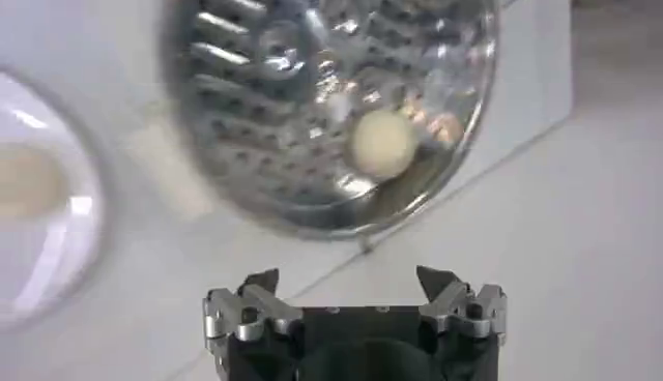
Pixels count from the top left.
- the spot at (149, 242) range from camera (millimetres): 444
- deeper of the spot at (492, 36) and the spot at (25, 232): spot at (25, 232)
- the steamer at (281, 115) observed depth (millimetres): 324
